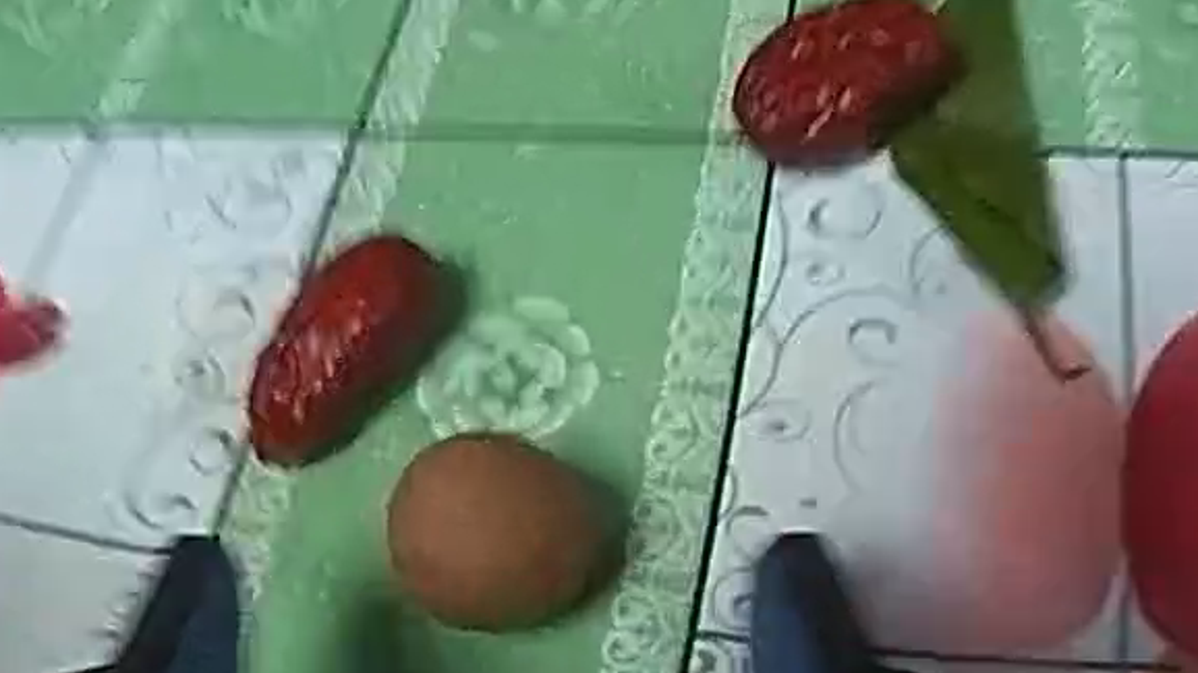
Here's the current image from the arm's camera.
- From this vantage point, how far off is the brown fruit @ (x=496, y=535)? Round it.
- around 12 cm
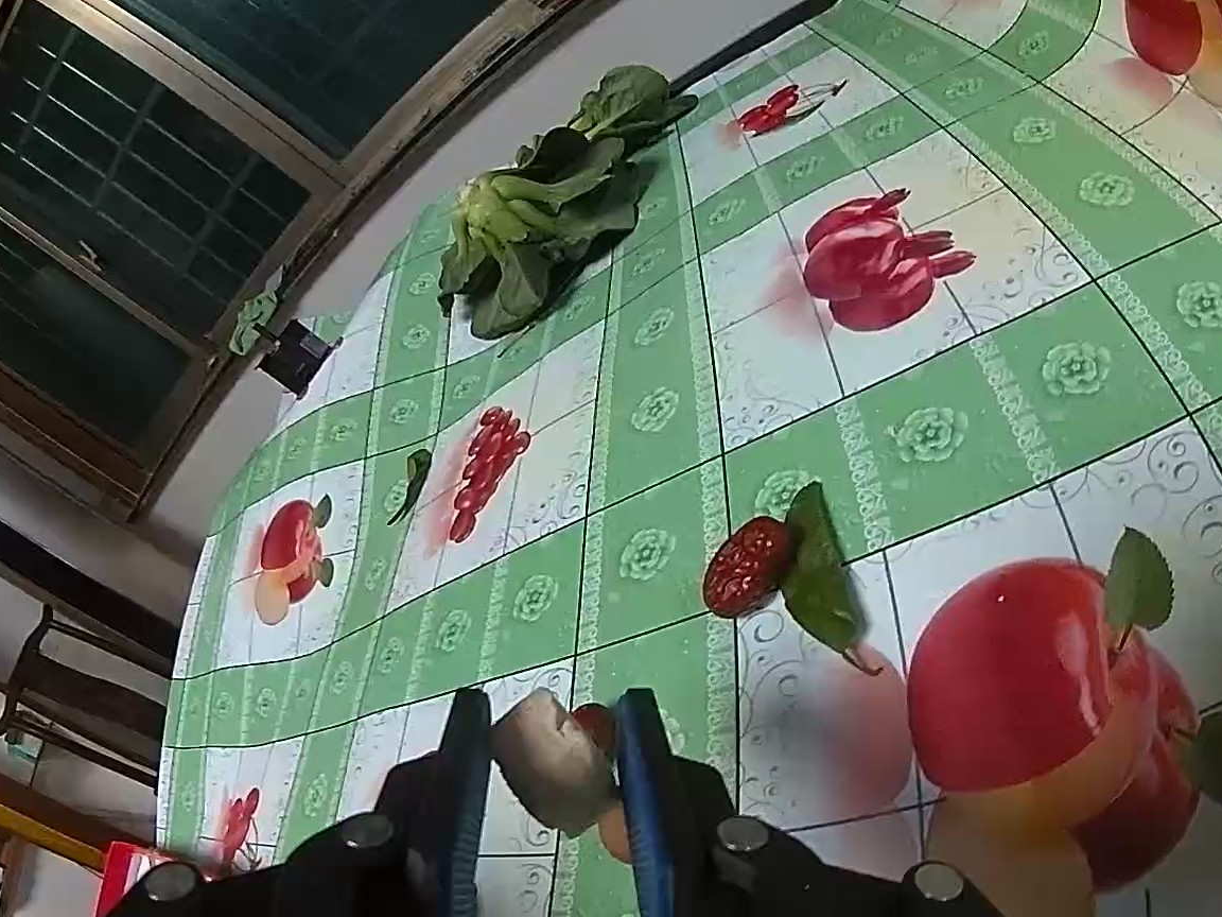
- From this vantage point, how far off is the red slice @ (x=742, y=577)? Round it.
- around 17 cm
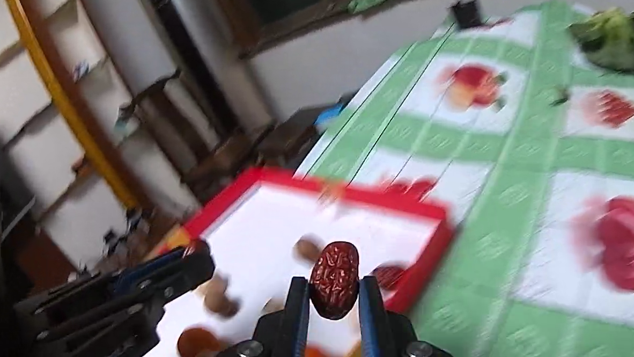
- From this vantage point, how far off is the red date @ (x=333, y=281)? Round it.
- around 12 cm
